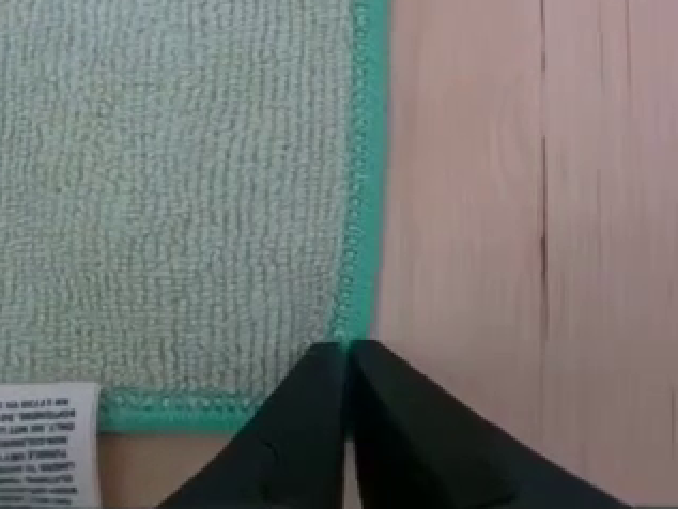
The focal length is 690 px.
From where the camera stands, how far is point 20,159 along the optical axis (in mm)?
115

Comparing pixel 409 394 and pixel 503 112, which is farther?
pixel 503 112

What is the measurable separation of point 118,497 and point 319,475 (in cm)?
6.2

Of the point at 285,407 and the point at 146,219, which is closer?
the point at 285,407

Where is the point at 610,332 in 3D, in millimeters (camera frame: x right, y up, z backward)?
(44, -13, -118)

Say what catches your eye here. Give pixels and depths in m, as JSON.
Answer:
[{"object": "white label", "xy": [18, 437], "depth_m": 0.106}]

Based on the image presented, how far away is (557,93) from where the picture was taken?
0.120 meters

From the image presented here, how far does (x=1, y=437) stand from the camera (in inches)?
4.16

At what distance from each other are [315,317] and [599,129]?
57mm

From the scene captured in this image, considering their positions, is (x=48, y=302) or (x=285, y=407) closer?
(x=285, y=407)

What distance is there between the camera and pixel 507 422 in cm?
11.6

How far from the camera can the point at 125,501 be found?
111 millimetres

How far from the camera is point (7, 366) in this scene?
0.111m

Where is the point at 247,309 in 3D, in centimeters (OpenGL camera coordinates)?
(-1.5, -0.9, -11.4)

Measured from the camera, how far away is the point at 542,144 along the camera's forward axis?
11.9 cm

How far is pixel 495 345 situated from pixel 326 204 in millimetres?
36

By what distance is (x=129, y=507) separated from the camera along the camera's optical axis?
111mm

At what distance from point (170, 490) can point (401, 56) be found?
0.271 feet
